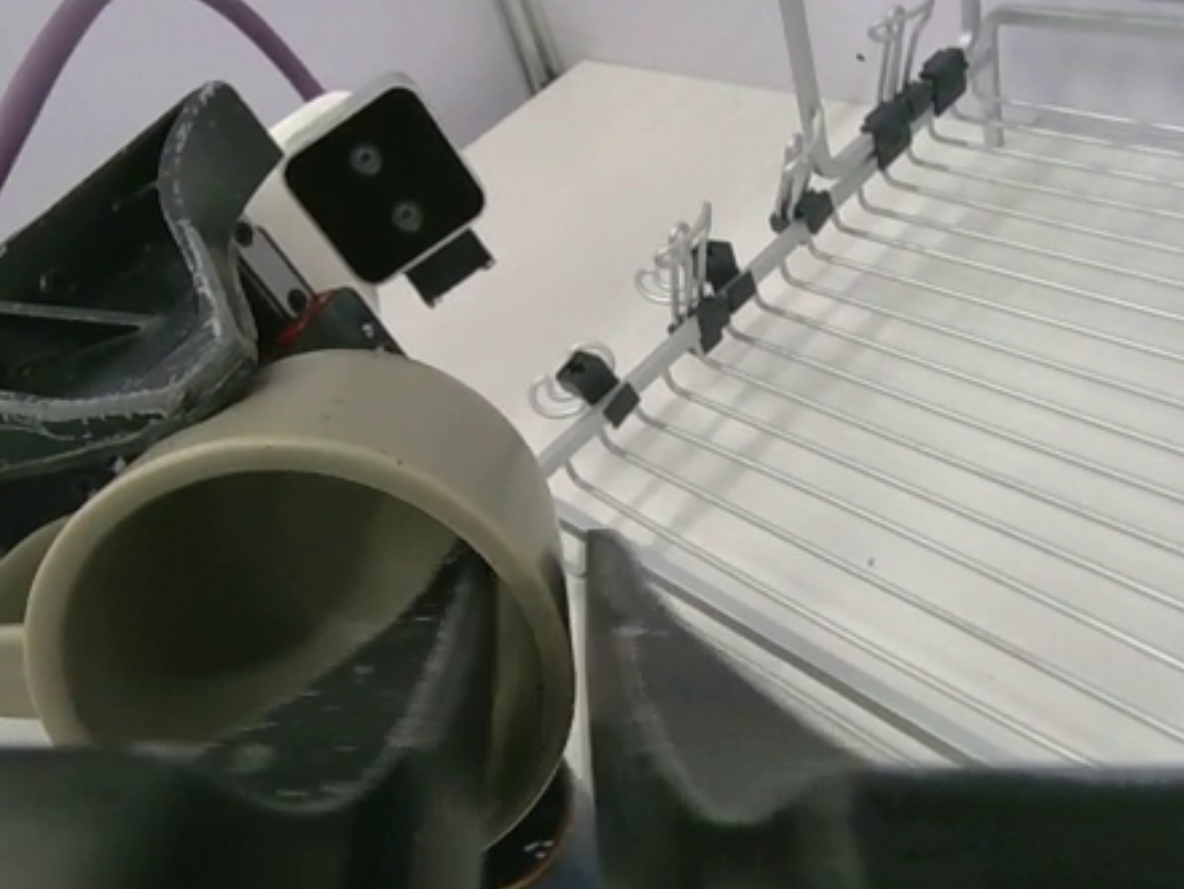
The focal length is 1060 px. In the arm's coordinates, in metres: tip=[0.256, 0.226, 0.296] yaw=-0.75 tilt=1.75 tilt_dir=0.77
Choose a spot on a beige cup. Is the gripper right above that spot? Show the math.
Beige cup: at (277, 530)
Spot straight below the gripper: (539, 554)
Offset right in the picture: about -0.043 m
Offset up in the picture: about 0.014 m
Picture right, in the arm's axes = (cos(yaw), sin(yaw)) = (cos(-0.75), sin(-0.75)) = (0.732, -0.682)
Picture up, in the arm's axes = (-sin(yaw), cos(yaw)) = (0.682, 0.732)
Move = offset right * picture right + offset up * picture up = -0.043 * (0.732, -0.682) + 0.014 * (0.682, 0.732) = (-0.022, 0.040) m
New position = tip + move = (0.256, 0.226) + (-0.022, 0.040) = (0.234, 0.266) m
Distance to move = sqrt((-0.022)^2 + 0.040^2) = 0.046 m
Lined up (within 0.02 m)? 0.046 >= 0.02, so no
